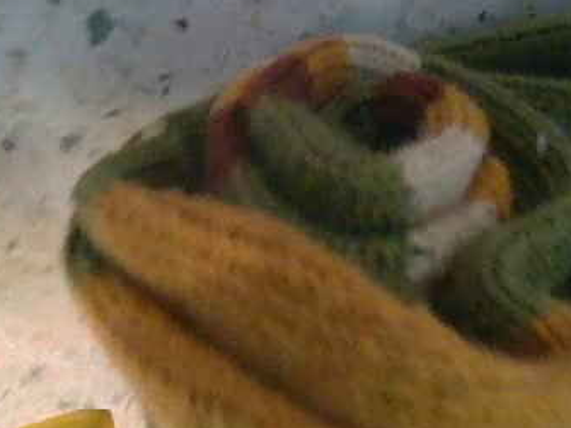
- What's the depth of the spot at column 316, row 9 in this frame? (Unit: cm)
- 9 centimetres
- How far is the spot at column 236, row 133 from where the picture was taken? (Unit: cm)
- 7 centimetres
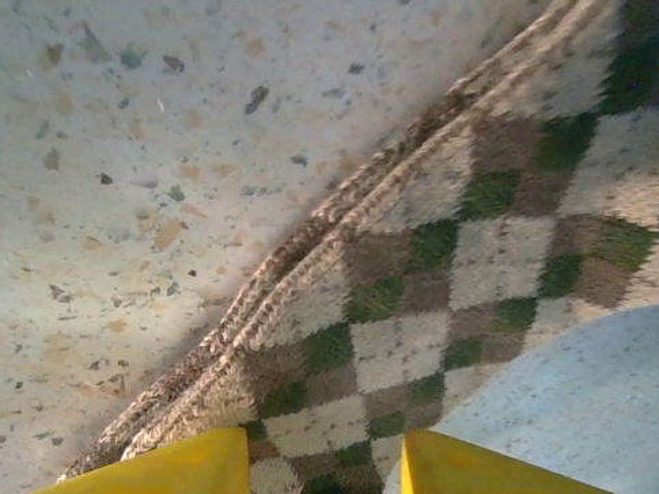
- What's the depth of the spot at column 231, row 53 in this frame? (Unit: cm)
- 7 centimetres
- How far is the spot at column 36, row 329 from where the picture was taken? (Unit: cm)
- 8 centimetres
